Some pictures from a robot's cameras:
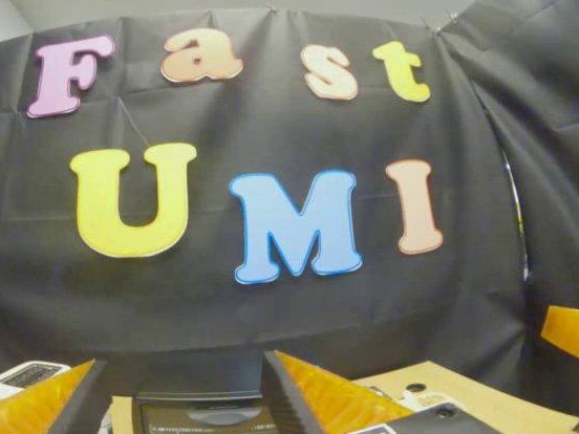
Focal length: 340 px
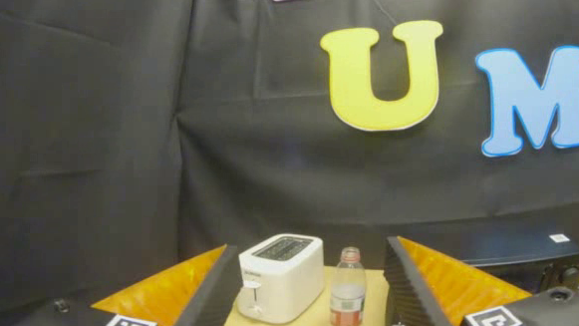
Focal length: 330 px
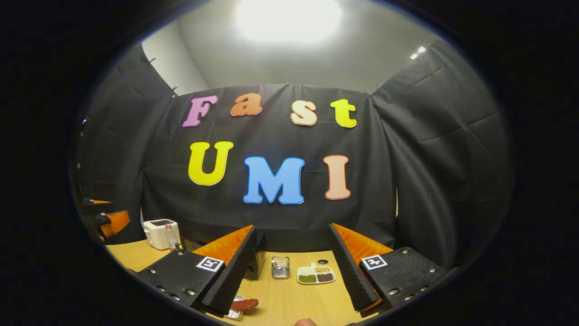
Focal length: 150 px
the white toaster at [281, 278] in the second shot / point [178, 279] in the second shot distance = 0.500 m
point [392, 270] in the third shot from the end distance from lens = 0.991 m
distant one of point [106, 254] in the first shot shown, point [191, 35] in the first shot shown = Point [191, 35] in the first shot shown
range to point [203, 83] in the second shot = 1.032 m
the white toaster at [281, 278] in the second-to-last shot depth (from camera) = 0.583 m
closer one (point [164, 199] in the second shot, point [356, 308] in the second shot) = Point [356, 308] in the second shot
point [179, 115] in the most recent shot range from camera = 0.902 m
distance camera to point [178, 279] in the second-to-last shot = 0.123 m
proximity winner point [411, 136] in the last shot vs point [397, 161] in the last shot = Point [411, 136] in the last shot
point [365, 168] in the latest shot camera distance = 0.815 m
